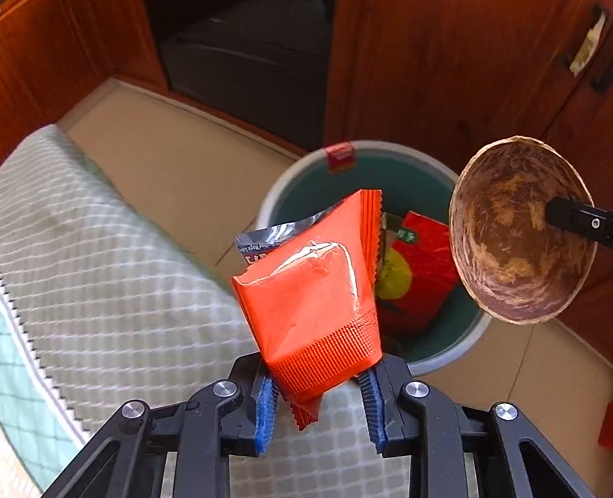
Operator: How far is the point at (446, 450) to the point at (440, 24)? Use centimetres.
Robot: 46.2 cm
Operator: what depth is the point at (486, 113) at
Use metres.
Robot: 0.370 m
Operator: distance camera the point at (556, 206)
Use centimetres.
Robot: 13.9 cm
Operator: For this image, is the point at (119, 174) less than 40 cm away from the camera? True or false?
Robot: false
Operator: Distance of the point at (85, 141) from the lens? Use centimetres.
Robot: 91.9 cm
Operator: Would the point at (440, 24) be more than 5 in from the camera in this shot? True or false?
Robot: true
